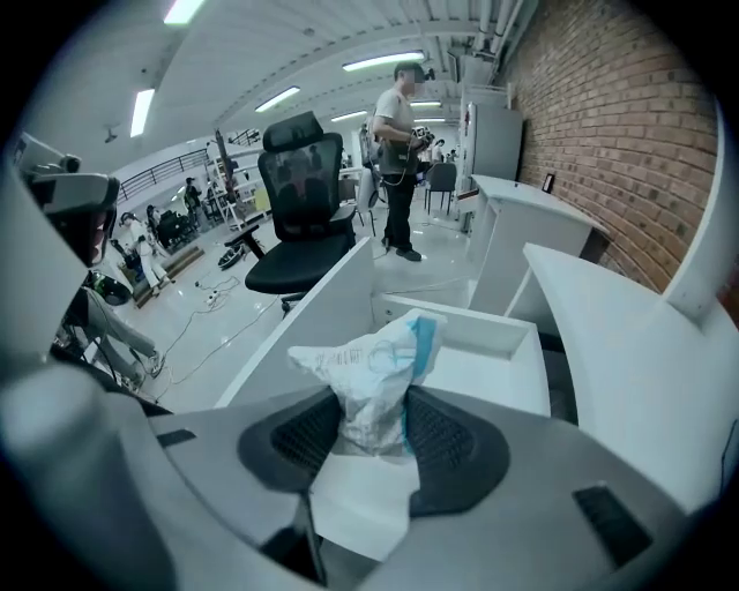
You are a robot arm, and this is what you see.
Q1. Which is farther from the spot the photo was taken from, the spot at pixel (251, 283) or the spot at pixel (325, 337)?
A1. spot at pixel (251, 283)

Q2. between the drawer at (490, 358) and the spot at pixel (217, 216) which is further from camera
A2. spot at pixel (217, 216)

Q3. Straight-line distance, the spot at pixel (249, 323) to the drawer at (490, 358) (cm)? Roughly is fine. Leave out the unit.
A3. 154

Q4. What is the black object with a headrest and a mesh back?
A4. It is an office chair.

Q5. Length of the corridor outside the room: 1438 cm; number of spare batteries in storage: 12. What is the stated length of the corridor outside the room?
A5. The stated length of the corridor is 1438 cm.

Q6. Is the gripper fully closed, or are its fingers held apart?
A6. The gripper is partly open, with its fingers held apart by a crumpled white and blue packet between them.

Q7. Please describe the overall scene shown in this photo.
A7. The photo shows a bright indoor workspace with white furniture, a brick wall on the right and strip lights on the ceiling. In the foreground, a gripper holds a crumpled white and blue packet near an open white drawer. A person in a light top and dark trousers stands in the background, and cables lie on the pale floor.

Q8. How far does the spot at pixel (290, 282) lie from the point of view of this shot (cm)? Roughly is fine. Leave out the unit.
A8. 76

